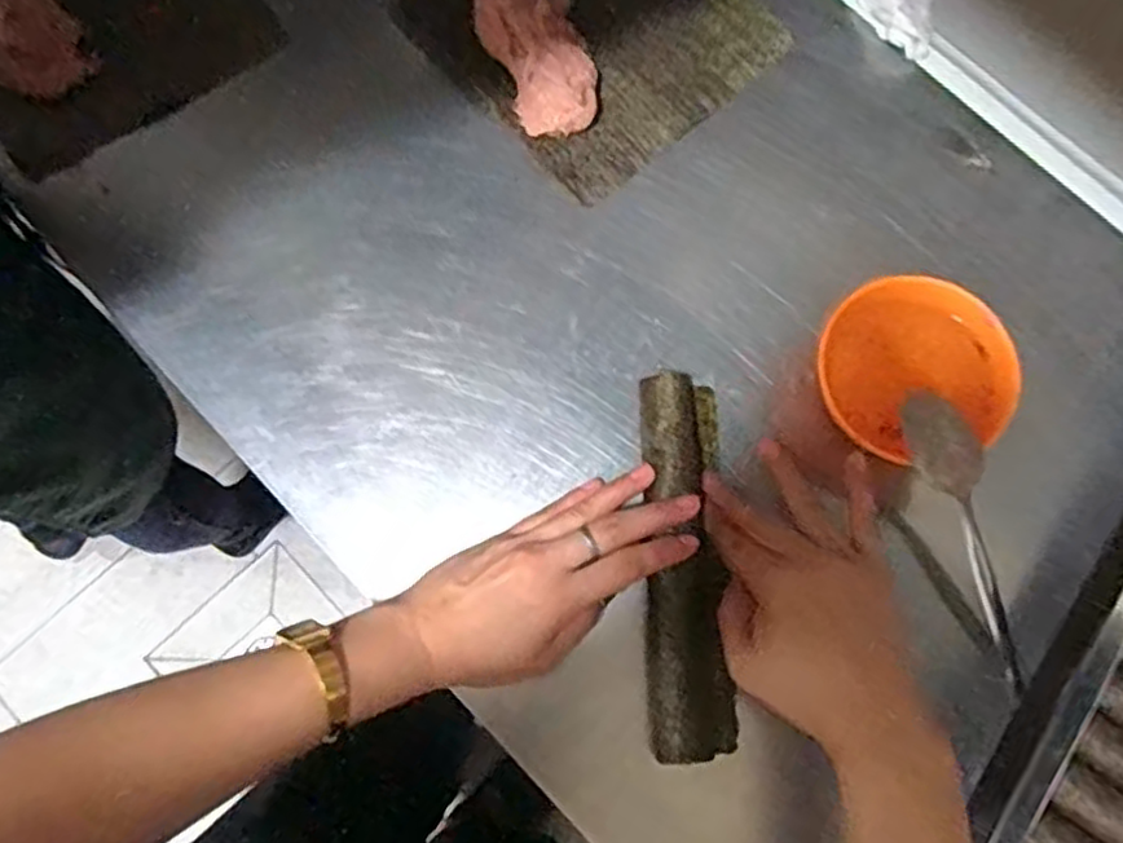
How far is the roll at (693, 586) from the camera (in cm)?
45.0
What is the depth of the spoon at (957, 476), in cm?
44.7
